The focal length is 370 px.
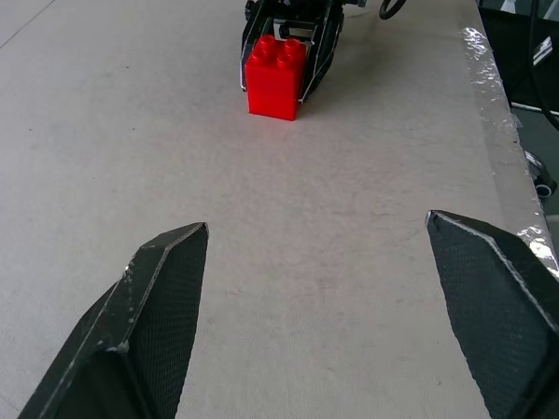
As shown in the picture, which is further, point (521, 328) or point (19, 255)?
point (19, 255)

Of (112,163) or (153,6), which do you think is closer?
(112,163)

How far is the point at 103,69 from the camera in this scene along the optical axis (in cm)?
27.4

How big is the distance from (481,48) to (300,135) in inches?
7.14

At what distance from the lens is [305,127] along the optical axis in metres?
0.235

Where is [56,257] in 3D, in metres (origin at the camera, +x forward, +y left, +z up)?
(0.179, 0.108, -0.023)

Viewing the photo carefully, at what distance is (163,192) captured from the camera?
0.204m

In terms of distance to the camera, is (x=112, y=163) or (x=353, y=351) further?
(x=112, y=163)

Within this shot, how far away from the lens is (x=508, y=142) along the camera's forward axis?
0.226 metres

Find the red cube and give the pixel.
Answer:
(274, 76)

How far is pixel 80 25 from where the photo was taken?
0.313 metres

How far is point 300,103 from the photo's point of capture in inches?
9.48

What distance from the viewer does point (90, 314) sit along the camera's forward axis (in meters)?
0.064

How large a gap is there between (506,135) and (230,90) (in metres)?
0.184

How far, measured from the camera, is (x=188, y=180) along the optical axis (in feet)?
0.687

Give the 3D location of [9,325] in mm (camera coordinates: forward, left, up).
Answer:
(159, 116, -50)

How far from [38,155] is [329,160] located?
0.174m

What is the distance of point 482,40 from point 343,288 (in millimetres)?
258
